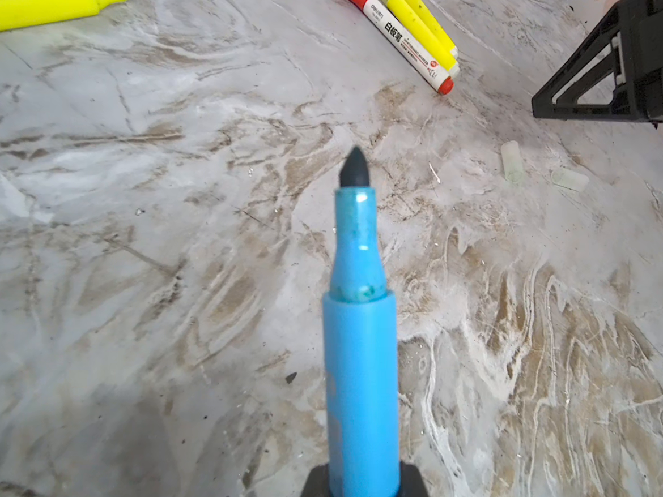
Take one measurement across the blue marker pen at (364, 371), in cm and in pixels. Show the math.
Physical size ~ 1.3 cm
Opposite edges: (326, 373), (397, 371)
Size in pixels = sqrt((397 - 326)**2 + (373 - 371)**2) = 71 px
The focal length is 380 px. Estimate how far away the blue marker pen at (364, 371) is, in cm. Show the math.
Distance = focal length * physical size / size in pixels = 380 * 1.3 / 71 = 7.0 cm
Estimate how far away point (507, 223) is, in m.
0.314
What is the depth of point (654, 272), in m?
0.388
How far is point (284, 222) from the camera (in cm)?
22.2
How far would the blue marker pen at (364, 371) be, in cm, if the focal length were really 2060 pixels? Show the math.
Distance = focal length * physical size / size in pixels = 2060 * 1.3 / 71 = 37.7 cm
